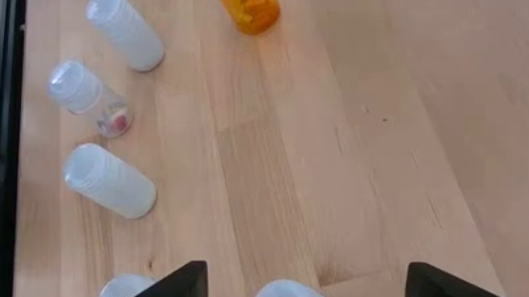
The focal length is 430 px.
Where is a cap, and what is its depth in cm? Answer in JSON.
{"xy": [76, 85], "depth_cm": 30.0}
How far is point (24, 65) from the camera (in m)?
0.426
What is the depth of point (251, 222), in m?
0.285
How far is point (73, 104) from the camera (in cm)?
30.7
